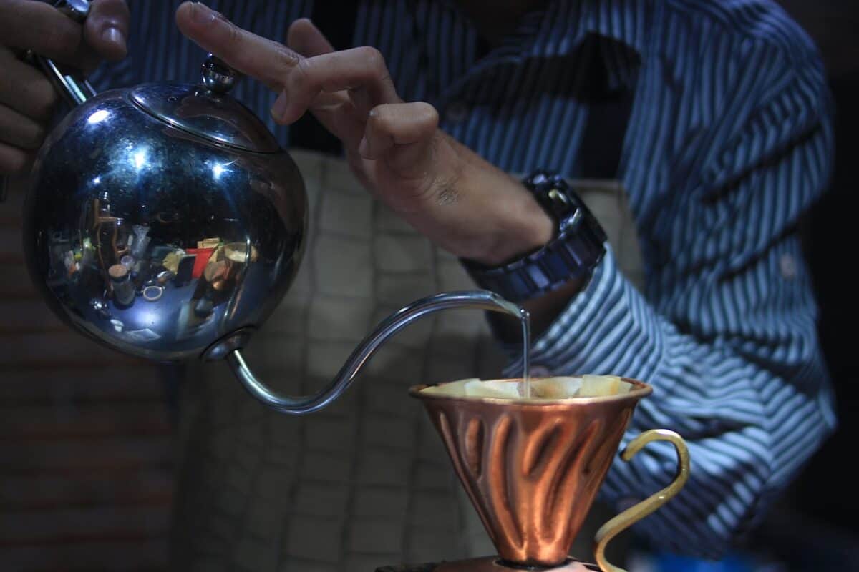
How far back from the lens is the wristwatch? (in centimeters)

About 80.1 centimetres

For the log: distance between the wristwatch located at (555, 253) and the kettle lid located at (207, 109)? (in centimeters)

About 23.7 centimetres

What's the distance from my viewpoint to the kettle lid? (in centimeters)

About 66.0 centimetres

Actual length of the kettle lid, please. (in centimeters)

About 7.4 centimetres

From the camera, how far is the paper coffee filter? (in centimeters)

About 65.7 centimetres

